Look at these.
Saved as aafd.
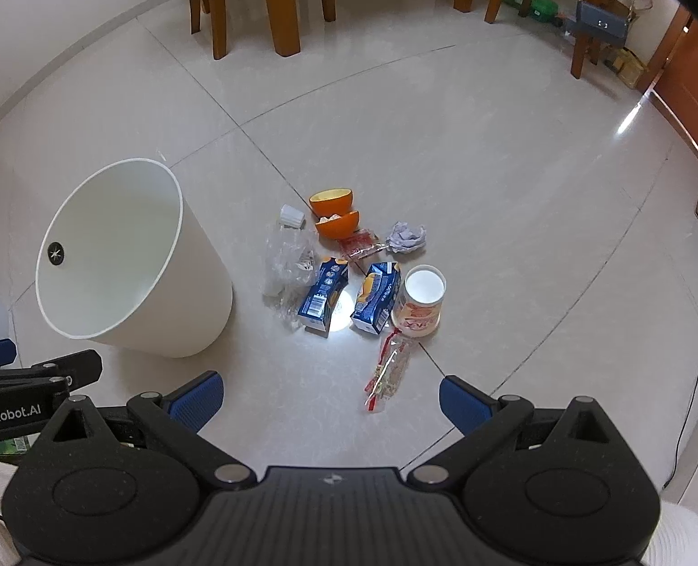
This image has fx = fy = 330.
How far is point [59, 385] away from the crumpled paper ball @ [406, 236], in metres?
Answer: ~0.555 meters
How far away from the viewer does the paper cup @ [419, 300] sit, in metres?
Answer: I'd estimate 0.436 meters.
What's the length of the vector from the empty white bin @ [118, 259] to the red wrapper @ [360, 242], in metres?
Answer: ~0.424 meters
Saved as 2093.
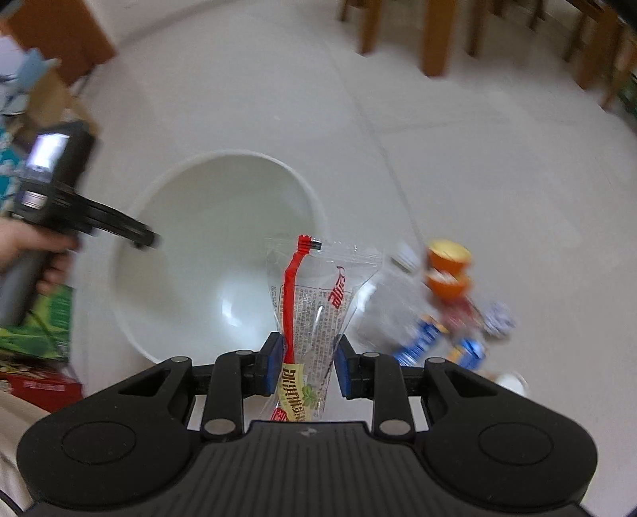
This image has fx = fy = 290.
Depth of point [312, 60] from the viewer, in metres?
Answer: It's about 0.795 meters away.
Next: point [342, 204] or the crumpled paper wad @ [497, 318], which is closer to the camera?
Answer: The closer one is the crumpled paper wad @ [497, 318].
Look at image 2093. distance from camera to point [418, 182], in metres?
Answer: Roughly 0.591 meters from the viewpoint.
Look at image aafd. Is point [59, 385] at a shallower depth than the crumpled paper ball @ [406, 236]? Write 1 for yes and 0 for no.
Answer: 1
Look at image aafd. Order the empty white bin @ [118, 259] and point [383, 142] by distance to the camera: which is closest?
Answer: The nearer one is the empty white bin @ [118, 259].
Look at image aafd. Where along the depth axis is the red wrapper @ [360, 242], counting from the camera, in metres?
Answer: I'd estimate 0.592 meters.
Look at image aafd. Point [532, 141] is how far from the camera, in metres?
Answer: Approximately 0.740 meters.
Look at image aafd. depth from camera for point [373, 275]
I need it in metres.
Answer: Its depth is about 0.558 meters.
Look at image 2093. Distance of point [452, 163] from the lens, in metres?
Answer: 0.599 meters from the camera.
